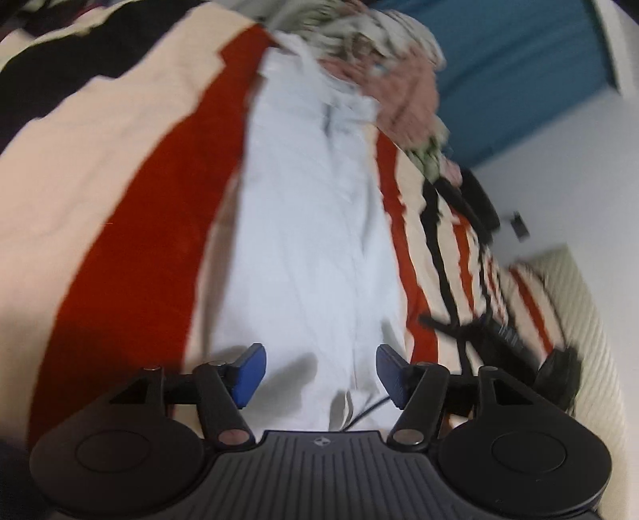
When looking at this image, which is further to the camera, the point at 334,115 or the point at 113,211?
the point at 334,115

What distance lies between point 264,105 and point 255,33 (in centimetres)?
29.4

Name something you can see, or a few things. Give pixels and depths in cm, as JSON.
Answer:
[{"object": "long white garment", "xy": [304, 224], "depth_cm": 30.8}]

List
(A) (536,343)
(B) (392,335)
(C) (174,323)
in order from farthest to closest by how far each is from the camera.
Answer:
(A) (536,343) → (B) (392,335) → (C) (174,323)

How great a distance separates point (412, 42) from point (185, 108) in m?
1.280

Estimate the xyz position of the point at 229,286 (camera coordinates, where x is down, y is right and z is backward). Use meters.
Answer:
(0.006, -0.068, -0.207)

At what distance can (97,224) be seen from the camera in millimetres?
157

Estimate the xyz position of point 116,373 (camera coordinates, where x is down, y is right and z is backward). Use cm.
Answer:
(5.6, -12.3, -13.8)

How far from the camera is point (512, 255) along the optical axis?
1658 millimetres

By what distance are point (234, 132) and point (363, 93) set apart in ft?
3.263

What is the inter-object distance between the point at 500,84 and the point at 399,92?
1.088 metres

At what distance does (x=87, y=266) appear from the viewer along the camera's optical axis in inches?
5.69

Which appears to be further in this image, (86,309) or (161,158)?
(161,158)

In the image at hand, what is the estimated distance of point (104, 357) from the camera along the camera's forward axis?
13.6 centimetres

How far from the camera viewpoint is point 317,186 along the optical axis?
1.200ft

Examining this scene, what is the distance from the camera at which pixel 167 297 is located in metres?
0.181

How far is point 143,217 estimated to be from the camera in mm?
186

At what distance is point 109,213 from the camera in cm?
16.6
